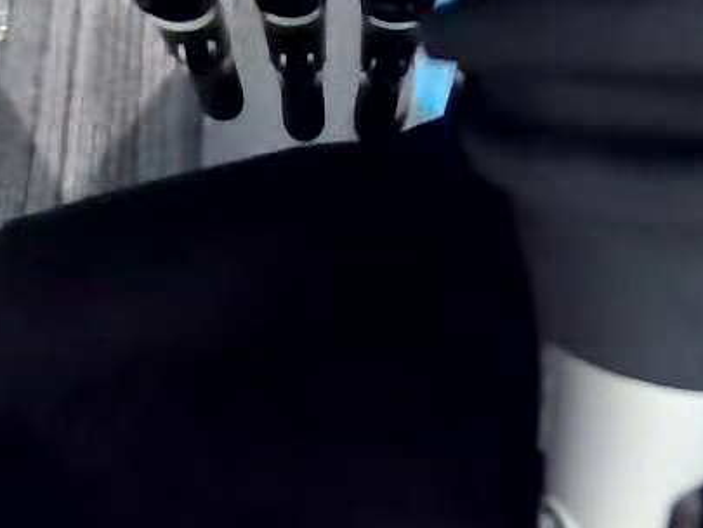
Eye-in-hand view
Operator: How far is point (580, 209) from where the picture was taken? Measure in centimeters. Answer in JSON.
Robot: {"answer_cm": 6.4}
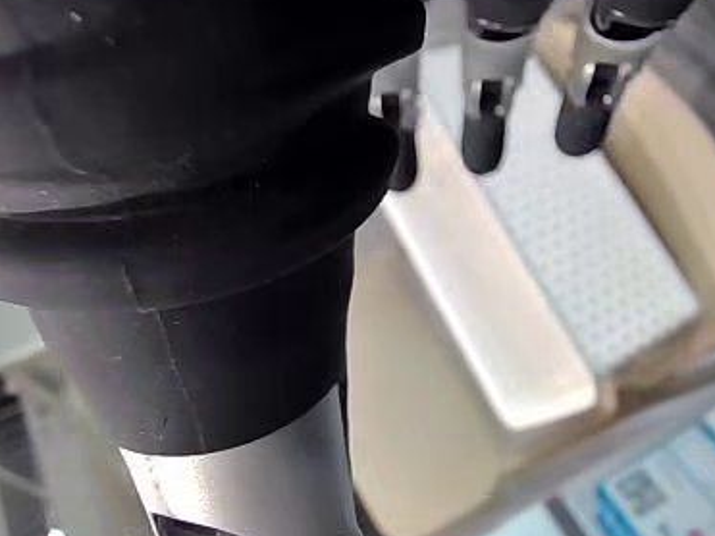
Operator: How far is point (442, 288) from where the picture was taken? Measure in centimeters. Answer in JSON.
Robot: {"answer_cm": 73.0}
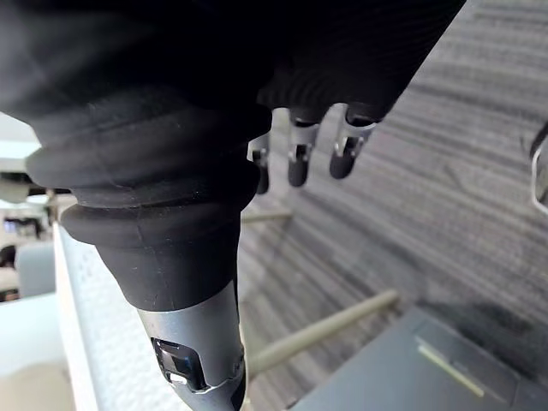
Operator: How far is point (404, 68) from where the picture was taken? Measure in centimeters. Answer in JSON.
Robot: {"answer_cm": 6.6}
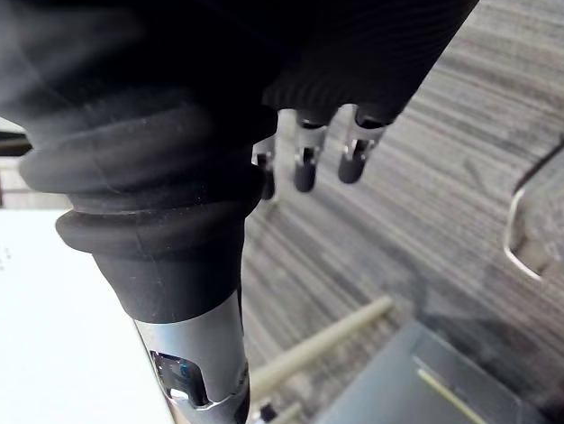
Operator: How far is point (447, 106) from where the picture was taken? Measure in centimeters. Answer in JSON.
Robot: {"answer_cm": 45.1}
